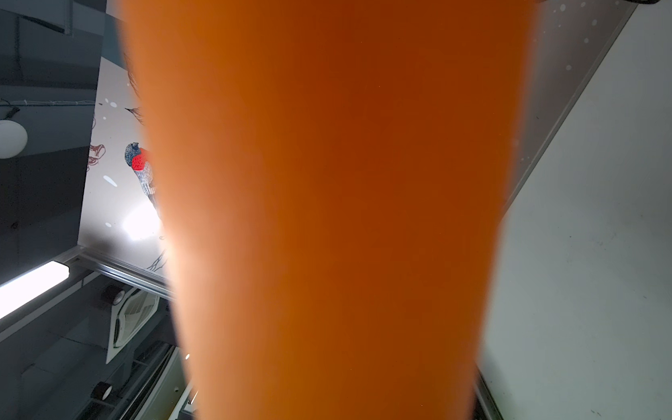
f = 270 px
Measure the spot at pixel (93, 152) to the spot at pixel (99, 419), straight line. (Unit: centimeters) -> 487.3 centimeters
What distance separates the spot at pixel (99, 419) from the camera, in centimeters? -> 367.8 centimeters
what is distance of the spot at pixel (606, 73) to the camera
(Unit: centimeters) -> 45.9 centimeters
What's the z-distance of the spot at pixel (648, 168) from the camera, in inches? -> 13.8 inches
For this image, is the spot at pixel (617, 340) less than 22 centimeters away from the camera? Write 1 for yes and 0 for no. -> 0
